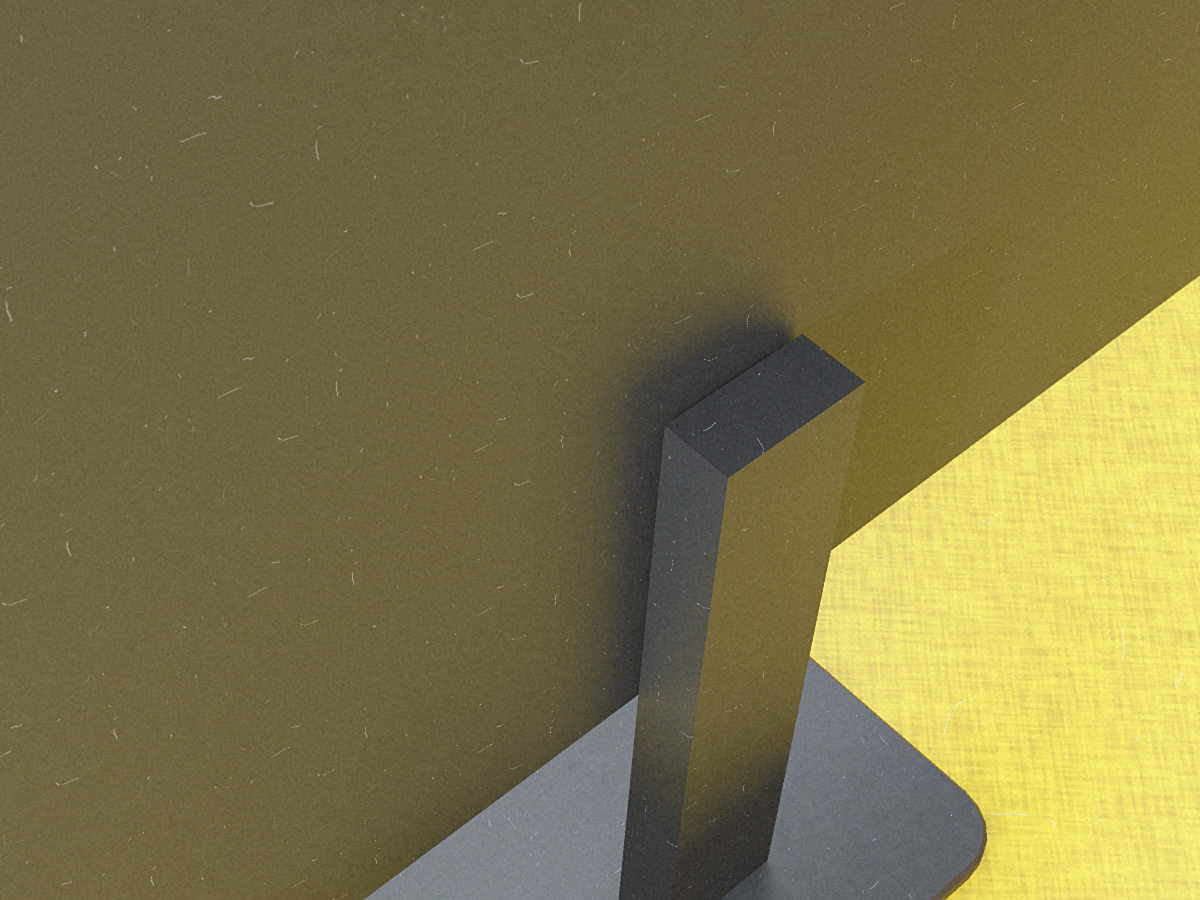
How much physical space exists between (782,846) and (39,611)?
426 millimetres

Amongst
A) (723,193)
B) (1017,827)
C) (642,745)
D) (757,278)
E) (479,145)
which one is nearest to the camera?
(479,145)

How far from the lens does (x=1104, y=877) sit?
795 millimetres

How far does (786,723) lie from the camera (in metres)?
0.705

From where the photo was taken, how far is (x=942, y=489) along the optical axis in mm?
922

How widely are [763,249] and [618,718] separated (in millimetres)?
321

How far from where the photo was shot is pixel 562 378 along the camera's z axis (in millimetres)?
515

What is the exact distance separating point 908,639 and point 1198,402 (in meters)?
0.207

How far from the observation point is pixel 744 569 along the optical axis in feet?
1.965

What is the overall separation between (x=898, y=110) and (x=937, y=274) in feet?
0.305

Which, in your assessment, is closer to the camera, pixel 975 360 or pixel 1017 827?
pixel 975 360

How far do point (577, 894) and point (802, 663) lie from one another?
0.152 metres

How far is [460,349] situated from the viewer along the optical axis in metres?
0.475

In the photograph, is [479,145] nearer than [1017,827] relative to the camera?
Yes

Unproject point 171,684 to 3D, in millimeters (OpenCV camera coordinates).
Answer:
(-100, 54, 474)

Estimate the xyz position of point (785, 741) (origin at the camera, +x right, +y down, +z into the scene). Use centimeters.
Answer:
(6.5, 10.2, 71.5)

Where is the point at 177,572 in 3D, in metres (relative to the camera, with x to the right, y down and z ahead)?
(-0.093, 0.027, 0.449)

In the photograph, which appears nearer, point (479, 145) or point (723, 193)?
point (479, 145)

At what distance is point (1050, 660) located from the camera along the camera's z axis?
0.862m

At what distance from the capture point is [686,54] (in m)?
0.467

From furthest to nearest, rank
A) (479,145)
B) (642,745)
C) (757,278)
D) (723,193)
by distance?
(642,745) → (757,278) → (723,193) → (479,145)

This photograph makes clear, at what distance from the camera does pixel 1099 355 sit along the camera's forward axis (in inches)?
38.63

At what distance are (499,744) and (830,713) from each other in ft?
0.804
